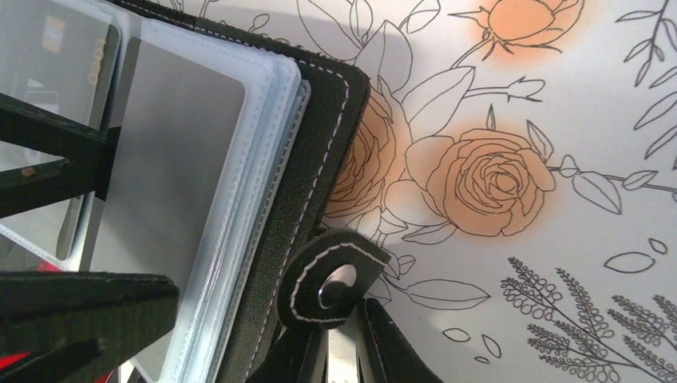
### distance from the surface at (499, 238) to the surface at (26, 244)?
16.5 cm

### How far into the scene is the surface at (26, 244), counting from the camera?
13.0 cm

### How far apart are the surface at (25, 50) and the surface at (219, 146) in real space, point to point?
9.5 cm

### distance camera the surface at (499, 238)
8.3 cm

